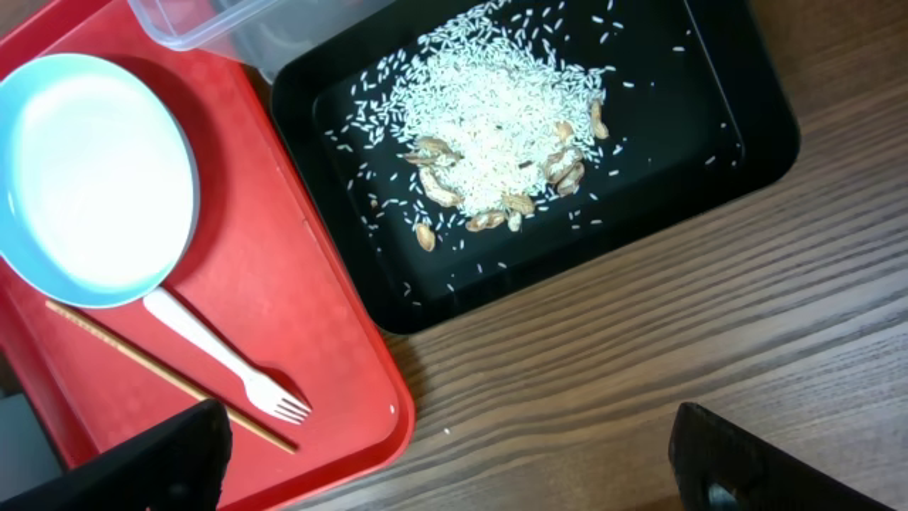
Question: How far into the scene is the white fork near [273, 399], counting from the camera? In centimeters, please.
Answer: 35.3

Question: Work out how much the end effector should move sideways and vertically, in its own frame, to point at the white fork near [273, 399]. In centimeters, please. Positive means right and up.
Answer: -13.7, -17.7

